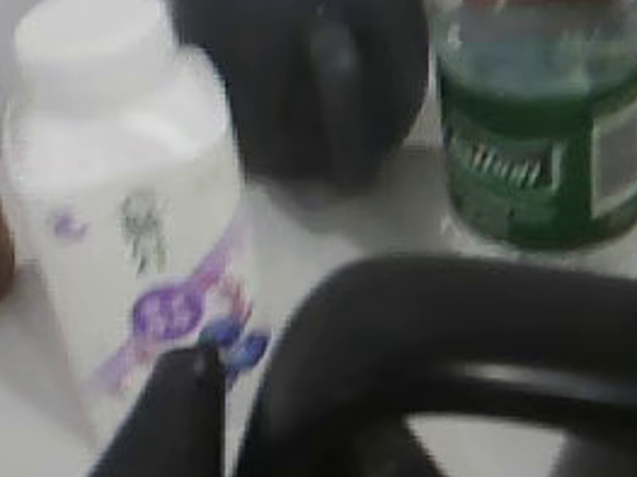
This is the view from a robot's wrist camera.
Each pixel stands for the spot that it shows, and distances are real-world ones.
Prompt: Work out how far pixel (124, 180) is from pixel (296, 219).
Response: roughly 130 mm

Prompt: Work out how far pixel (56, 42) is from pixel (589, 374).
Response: roughly 221 mm

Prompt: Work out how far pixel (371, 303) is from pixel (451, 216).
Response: roughly 283 mm

